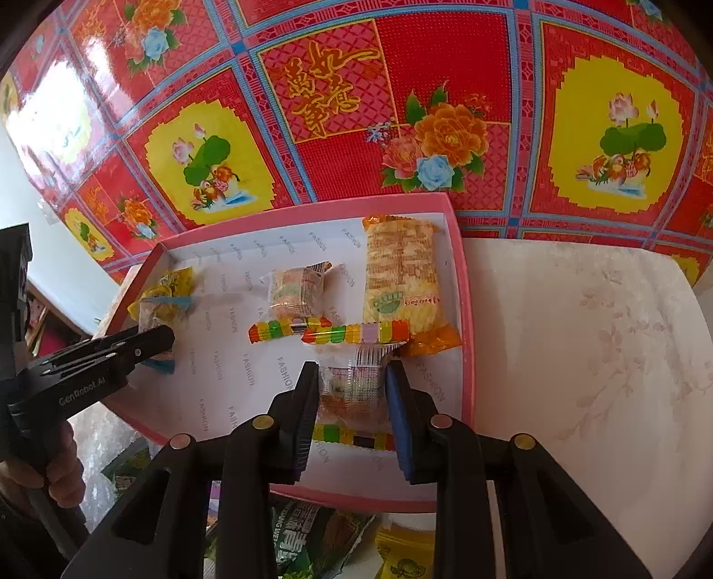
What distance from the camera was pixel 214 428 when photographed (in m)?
0.14

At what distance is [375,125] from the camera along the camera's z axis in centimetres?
13.9

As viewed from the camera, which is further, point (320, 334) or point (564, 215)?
point (564, 215)

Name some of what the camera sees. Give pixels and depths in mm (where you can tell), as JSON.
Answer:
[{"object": "similar small packet", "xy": [297, 288], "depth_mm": 159}, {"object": "pale pink floral tabletop", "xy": [582, 356], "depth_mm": 111}, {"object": "long orange cracker pack", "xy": [401, 275], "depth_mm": 145}, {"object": "yellow packet", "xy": [405, 560]}]

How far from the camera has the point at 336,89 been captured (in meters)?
0.12

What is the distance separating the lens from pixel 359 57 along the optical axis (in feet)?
0.35

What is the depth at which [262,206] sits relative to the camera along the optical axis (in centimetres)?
20.3

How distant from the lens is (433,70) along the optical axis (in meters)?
0.10

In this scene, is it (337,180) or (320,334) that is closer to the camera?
(320,334)

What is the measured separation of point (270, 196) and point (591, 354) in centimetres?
23.5

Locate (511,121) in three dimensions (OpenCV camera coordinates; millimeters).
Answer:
(85, -93, 116)

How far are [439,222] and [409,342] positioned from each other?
86mm

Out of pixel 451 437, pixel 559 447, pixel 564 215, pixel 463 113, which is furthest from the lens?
pixel 564 215

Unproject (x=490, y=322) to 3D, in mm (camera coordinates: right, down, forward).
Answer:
(74, 18, 142)

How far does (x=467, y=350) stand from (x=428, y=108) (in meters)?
0.12

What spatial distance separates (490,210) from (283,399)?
16.8cm

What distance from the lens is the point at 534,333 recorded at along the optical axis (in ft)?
0.42

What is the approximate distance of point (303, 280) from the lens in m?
0.16
